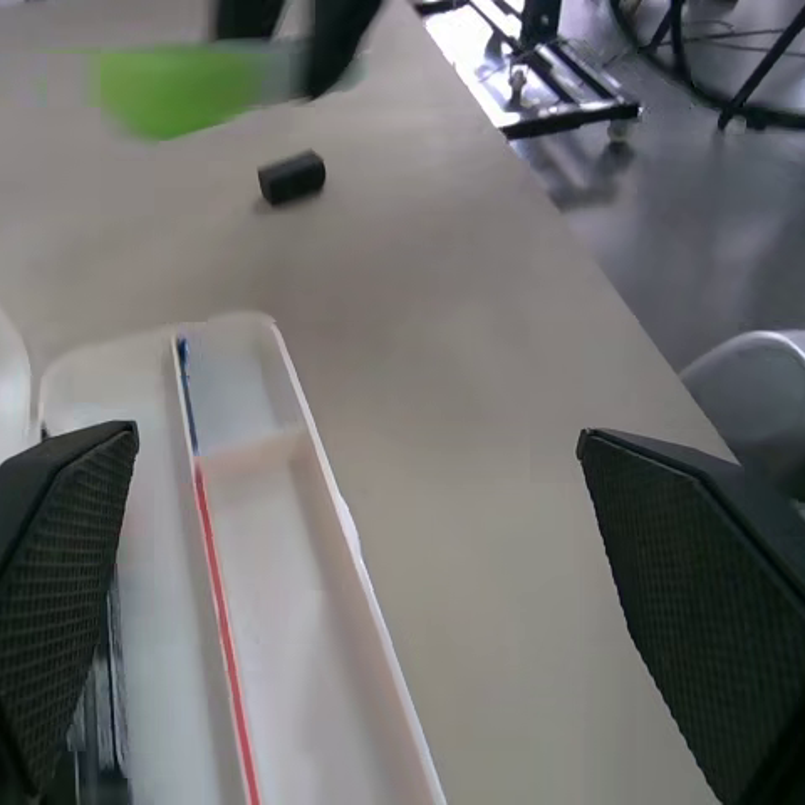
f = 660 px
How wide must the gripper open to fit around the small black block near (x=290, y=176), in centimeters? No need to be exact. 2
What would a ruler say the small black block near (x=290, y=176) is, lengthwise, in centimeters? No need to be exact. 3
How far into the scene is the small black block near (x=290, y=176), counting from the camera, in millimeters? 319
